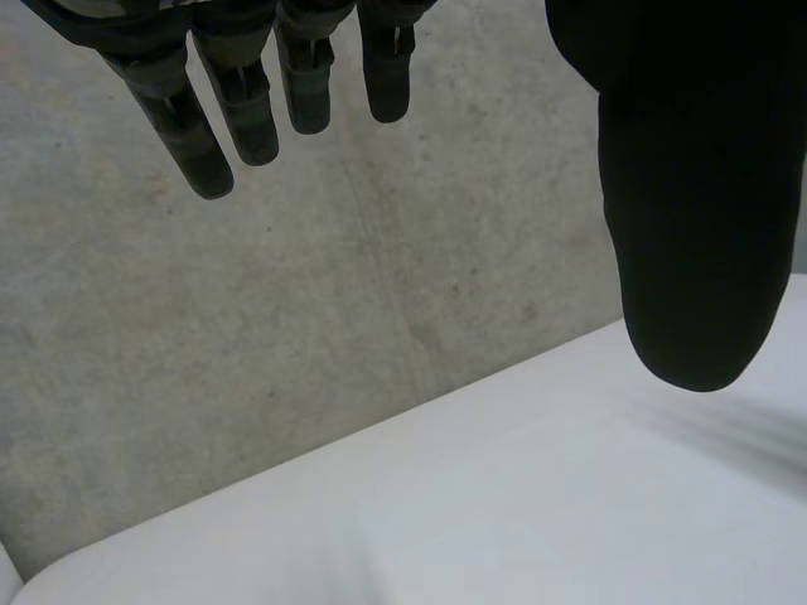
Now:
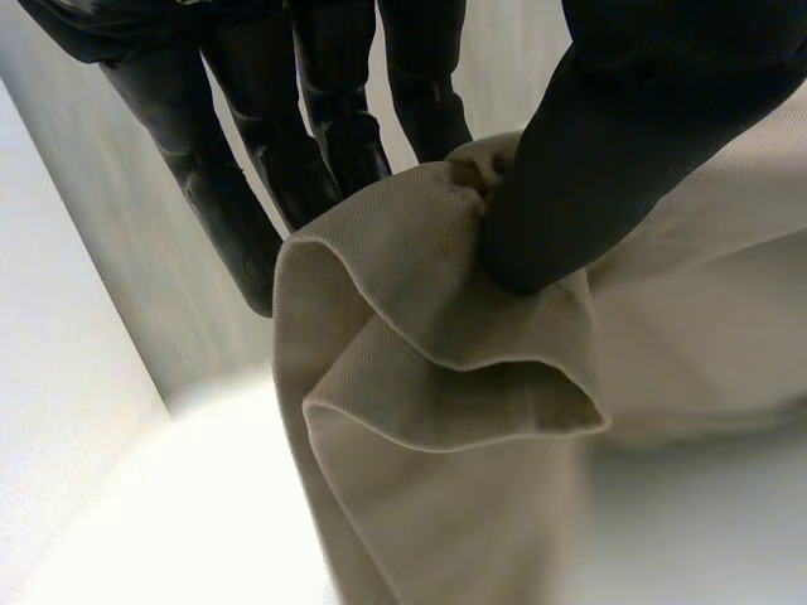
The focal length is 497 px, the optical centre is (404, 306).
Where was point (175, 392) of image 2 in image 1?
[42, 570]
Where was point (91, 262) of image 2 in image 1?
out of view
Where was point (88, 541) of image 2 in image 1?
out of view
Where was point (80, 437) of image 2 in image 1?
out of view
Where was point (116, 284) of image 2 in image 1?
out of view
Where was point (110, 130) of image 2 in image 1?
out of view
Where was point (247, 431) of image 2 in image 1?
out of view
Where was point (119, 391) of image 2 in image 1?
out of view
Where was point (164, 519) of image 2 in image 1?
out of view
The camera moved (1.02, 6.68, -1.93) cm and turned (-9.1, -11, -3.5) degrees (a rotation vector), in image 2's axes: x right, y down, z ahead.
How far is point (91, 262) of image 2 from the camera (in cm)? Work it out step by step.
In image 1: out of view, so can't triangulate
Estimated depth ≈ 69.4 cm
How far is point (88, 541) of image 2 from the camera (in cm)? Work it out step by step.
In image 1: out of view, so can't triangulate
Estimated depth ≈ 44.1 cm
